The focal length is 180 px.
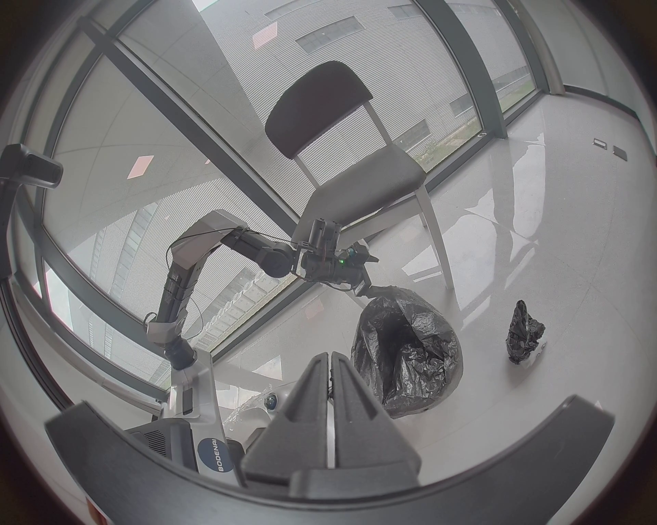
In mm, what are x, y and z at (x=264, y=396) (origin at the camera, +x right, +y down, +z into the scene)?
(-188, 391, 426)

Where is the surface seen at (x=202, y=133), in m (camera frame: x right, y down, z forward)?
(-0.458, -0.473, 0.468)

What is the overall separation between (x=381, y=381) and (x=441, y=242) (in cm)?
34.7

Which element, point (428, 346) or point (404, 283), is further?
point (404, 283)

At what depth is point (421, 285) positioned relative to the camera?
617 mm

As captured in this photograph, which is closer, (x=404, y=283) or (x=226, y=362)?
(x=404, y=283)

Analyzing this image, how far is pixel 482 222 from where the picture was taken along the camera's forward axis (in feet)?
1.882

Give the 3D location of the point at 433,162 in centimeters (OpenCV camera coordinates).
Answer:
(62.9, -60.5, 87.3)

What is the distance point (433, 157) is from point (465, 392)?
113.4 cm

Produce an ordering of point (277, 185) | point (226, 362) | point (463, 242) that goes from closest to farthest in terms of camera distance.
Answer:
point (463, 242) < point (277, 185) < point (226, 362)

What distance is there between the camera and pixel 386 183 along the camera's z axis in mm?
329

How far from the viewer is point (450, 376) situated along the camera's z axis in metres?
0.224

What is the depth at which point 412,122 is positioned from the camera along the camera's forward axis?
2.408 feet

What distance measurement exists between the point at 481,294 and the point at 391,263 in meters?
0.406

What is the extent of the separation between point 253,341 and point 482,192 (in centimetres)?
156.2

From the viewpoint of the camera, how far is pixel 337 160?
2.343 feet

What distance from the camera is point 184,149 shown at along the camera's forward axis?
1.890 feet

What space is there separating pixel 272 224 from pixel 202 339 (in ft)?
3.689

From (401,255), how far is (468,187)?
0.536 meters

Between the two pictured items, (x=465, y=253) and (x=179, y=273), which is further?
(x=465, y=253)

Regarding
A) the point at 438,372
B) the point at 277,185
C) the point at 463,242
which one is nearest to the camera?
the point at 438,372

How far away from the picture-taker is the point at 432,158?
33.76 inches

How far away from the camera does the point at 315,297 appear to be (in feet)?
3.165
